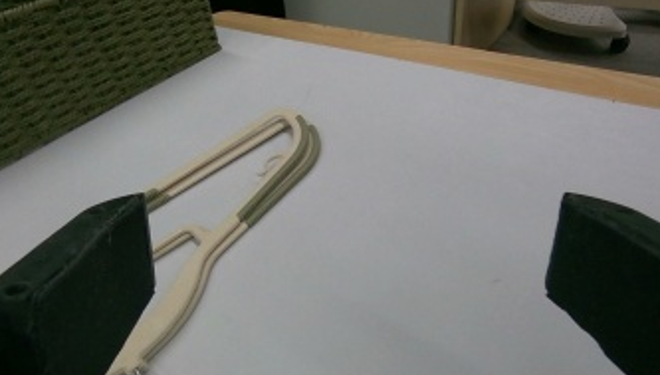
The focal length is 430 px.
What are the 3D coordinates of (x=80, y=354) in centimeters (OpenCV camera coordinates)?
(-3.8, 2.5, 6.4)

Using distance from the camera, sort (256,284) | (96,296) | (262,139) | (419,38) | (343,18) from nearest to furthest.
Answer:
(96,296)
(256,284)
(262,139)
(419,38)
(343,18)

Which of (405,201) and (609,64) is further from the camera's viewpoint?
(609,64)

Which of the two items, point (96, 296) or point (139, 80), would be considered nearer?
point (96, 296)

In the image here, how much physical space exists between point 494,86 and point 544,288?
0.221 m

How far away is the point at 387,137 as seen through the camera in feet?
1.171

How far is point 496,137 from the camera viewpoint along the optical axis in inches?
13.37

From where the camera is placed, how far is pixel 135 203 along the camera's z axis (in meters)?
0.080

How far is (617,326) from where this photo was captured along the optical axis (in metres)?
0.079

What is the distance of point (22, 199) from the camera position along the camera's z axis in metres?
0.348

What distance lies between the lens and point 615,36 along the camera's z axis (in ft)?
5.181

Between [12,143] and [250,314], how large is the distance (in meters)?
0.309

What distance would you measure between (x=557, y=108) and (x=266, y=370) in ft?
1.000

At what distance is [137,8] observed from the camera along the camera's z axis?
1.436 feet

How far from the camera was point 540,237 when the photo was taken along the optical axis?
262 millimetres

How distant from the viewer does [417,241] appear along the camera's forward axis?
0.270 m

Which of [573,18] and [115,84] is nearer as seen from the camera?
[115,84]

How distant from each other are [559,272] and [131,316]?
8.7cm

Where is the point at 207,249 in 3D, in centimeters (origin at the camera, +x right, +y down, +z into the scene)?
(-7.9, 4.0, 27.4)

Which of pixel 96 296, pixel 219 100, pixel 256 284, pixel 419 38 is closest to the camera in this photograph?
pixel 96 296

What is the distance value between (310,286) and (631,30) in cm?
203.4

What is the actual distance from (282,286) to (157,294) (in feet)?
0.254

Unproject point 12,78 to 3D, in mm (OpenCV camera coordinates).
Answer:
(-285, -98, 370)
